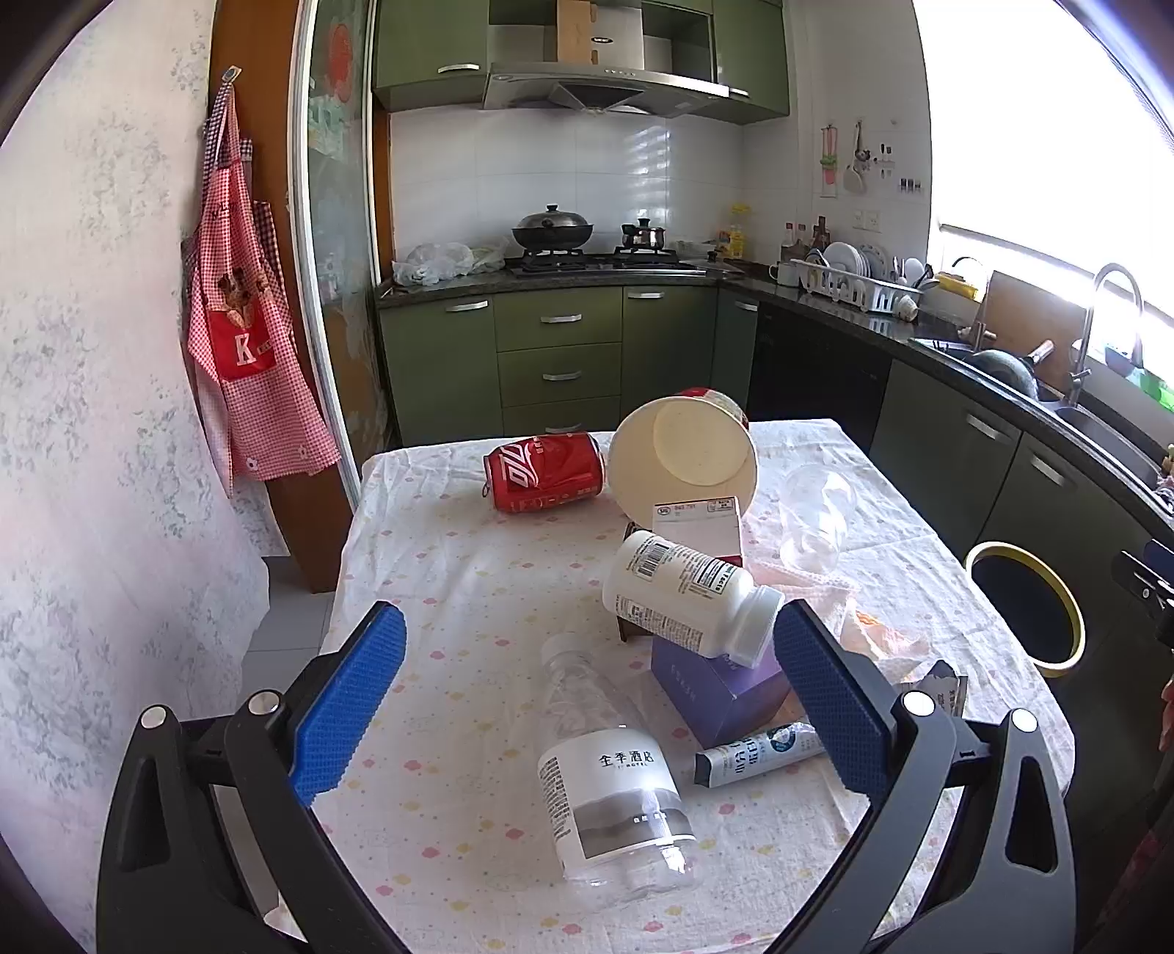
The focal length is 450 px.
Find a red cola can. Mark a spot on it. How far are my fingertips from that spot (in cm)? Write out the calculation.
Where the fingertips would meet: at (582, 601), depth: about 13.1 cm
Red cola can: at (547, 470), depth: about 43.6 cm
Forward = object depth - fingertip depth = 43.6 - 13.1 = 30.5 cm
Right of the fingertips: about -3.4 cm
Down from the fingertips: about -4.8 cm
Straight-line distance = sqrt(forward^2 + right^2 + down^2) = sqrt(30.5^2 + (-3.4)^2 + (-4.8)^2) = 31.1 cm
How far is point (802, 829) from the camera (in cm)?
18.2
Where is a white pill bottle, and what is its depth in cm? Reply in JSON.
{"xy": [690, 595], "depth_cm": 20.0}
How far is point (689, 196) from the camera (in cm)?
186.4
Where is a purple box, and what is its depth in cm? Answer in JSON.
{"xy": [723, 694], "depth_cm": 20.3}
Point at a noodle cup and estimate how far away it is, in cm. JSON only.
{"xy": [687, 456], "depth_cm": 37.6}
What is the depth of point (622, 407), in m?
1.791
